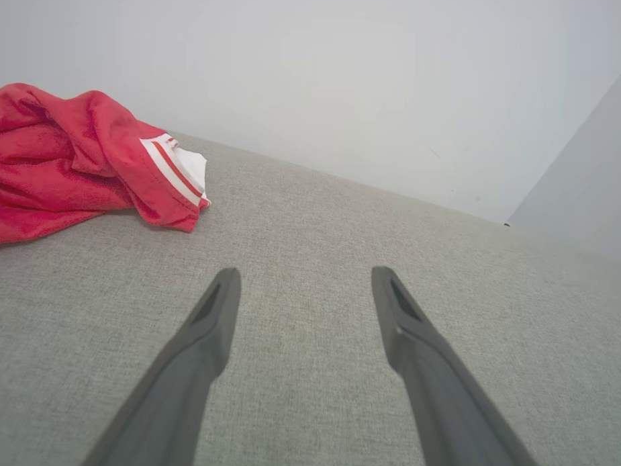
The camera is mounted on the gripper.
Operator: Distance, the garment located at (10, 178) to pixel (152, 103)?
Robot: Roughly 414 millimetres
Operator: Say which is nearer to the lens: the garment located at (10, 178) or pixel (66, 411).
Robot: Pixel (66, 411)
Operator: camera to pixel (152, 103) distance pls
Robot: Roughly 576 millimetres
Operator: Estimate the camera's range to pixel (22, 152).
Robot: Roughly 225 millimetres
Operator: between pixel (367, 409) and pixel (155, 411) which is further from camera
Robot: Pixel (367, 409)
